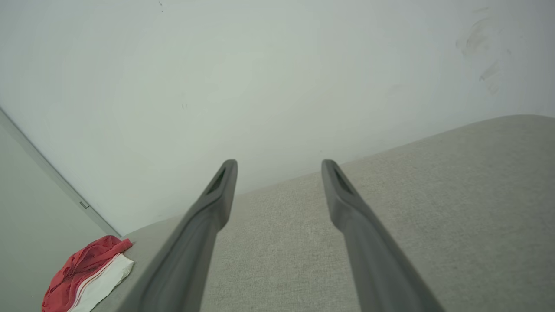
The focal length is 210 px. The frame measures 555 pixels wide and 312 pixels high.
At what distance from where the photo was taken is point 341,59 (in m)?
0.513

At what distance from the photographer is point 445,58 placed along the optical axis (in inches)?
18.92

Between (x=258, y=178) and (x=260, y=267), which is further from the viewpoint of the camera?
(x=258, y=178)

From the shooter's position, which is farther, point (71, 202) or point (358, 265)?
point (71, 202)

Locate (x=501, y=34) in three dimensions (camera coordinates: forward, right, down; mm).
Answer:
(444, 509, -270)

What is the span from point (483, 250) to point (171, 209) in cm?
86.1

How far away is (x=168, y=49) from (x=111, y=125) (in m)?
0.336

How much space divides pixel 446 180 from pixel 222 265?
347 mm

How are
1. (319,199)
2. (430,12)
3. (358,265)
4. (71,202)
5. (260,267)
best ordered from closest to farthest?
(358,265), (260,267), (319,199), (430,12), (71,202)

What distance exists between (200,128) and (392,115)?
54.1 centimetres

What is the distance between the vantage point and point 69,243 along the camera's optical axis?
75.3 cm

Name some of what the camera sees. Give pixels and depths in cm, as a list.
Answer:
- garment [86,273]: 45.0 cm

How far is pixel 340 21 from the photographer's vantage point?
0.481m

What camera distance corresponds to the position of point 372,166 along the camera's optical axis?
1.284 ft

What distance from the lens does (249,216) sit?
0.411 metres

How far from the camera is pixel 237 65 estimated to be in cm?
55.0

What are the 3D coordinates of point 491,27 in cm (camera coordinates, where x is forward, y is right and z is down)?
(44.1, 48.3, -28.4)

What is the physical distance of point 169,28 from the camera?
1.754ft
